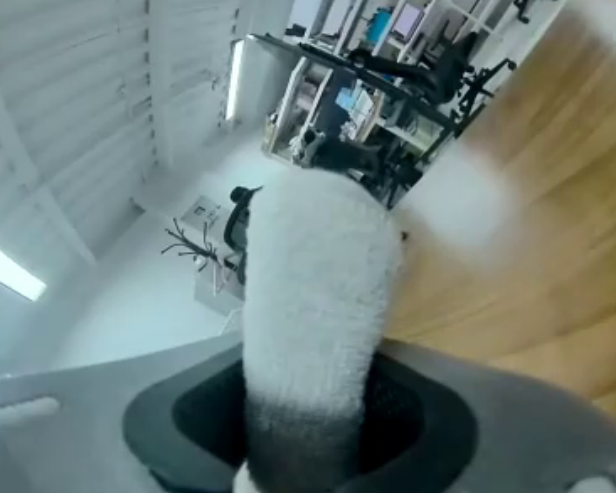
* **camera-to-point (154, 332) distance:** 8 ft
* **point (88, 312) camera distance:** 7 ft
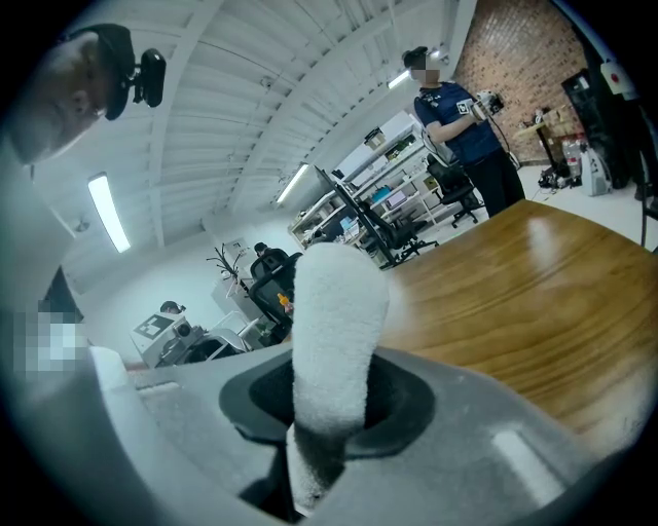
* **camera-to-point (397, 148) distance:** 8 ft
* **point (288, 167) camera distance:** 11 ft
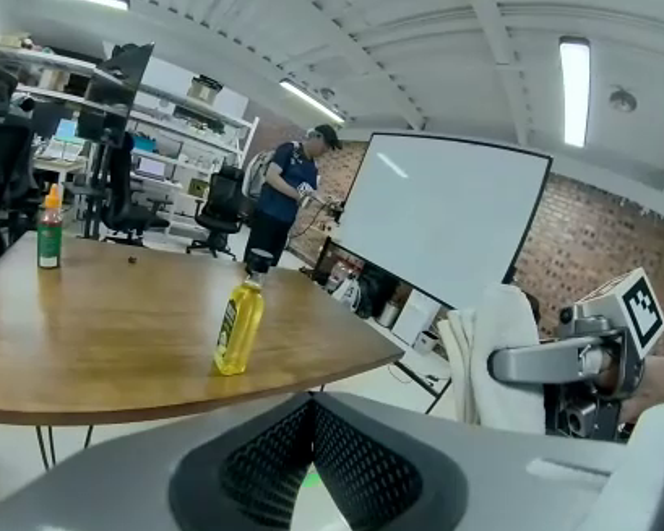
* **camera-to-point (215, 281) distance:** 2 ft
* **point (143, 229) camera distance:** 6 ft
